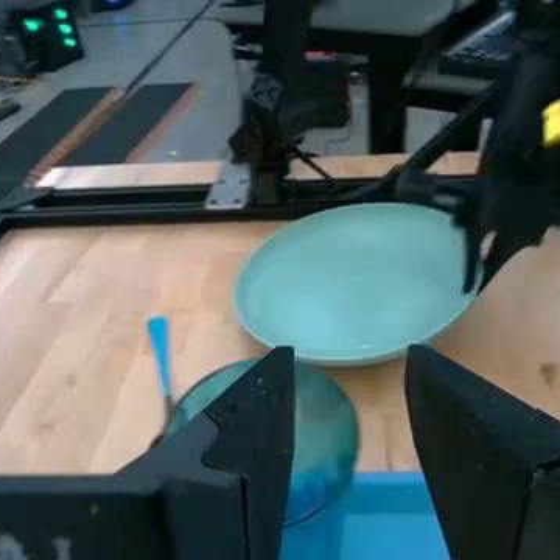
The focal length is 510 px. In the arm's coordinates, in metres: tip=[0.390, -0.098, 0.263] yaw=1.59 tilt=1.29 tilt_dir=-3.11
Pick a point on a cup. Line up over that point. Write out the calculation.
Cup: pixel (324, 444)
Where the gripper would land: below the picture
Error right in the picture ≈ -0.007 m
Error up in the picture ≈ 0.066 m
Picture right, in the arm's axes = (cos(yaw), sin(yaw)) = (cos(1.59), sin(1.59)) = (-0.019, 1.000)
Picture up, in the arm's axes = (-sin(yaw), cos(yaw)) = (-1.000, -0.019)
Move = error right × picture right + error up × picture up = -0.007 × (-0.019, 1.000) + 0.066 × (-1.000, -0.019) = (-0.066, -0.008) m
Target = tip + move = (0.390, -0.098) + (-0.066, -0.008) = (0.324, -0.106) m
Length of the move = √((-0.066)² + (-0.008)²) = 0.066 m
Already lined up (within 0.02 m)? 0.066 ≥ 0.02, so no
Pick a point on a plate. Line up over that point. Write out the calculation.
Plate: pixel (357, 288)
Where the gripper would land: below the picture
Error right in the picture ≈ 0.036 m
Error up in the picture ≈ 0.356 m
Picture right, in the arm's axes = (cos(yaw), sin(yaw)) = (cos(1.59), sin(1.59)) = (-0.019, 1.000)
Picture up, in the arm's axes = (-sin(yaw), cos(yaw)) = (-1.000, -0.019)
Move = error right × picture right + error up × picture up = 0.036 × (-0.019, 1.000) + 0.356 × (-1.000, -0.019) = (-0.357, 0.029) m
Target = tip + move = (0.390, -0.098) + (-0.357, 0.029) = (0.033, -0.069) m
Length of the move = √((-0.357)² + 0.029²) = 0.358 m
Already lined up (within 0.02 m)? 0.358 ≥ 0.02, so no
